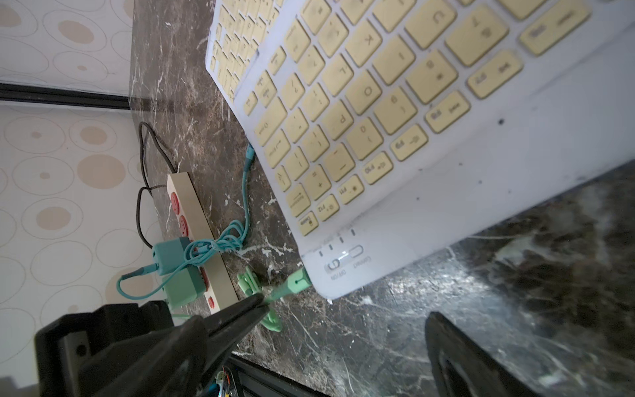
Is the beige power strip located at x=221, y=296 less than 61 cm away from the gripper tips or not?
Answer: yes
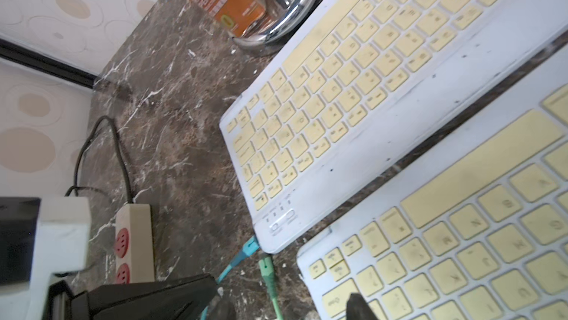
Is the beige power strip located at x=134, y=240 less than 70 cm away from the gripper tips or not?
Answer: yes
